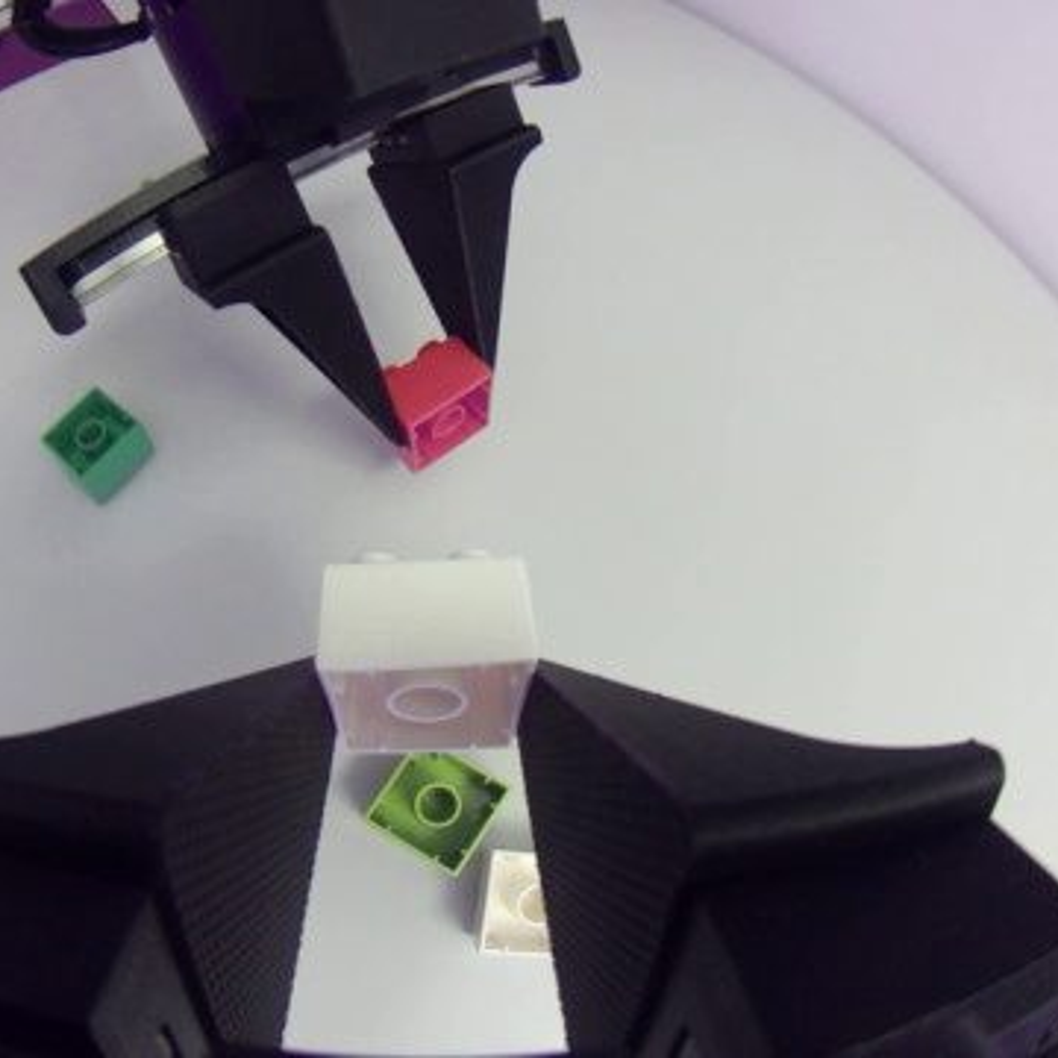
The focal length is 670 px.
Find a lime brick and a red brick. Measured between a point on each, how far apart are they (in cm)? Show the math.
Lime brick: pixel (439, 809), depth ≈ 17.9 cm
Red brick: pixel (439, 398), depth ≈ 19.5 cm
Offset in the image plane ≈ 12.0 cm
Depth offset = 19.5 - 17.9 = 1.6 cm
Straight-line distance = sqrt(offset in the image plane^2 + depth offset^2) = sqrt(12.0^2 + 1.6^2) = 12.1 cm
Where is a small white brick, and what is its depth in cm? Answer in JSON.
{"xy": [515, 900], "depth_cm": 16.3}
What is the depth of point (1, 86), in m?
0.44
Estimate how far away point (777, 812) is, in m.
0.04
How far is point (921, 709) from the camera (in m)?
0.21
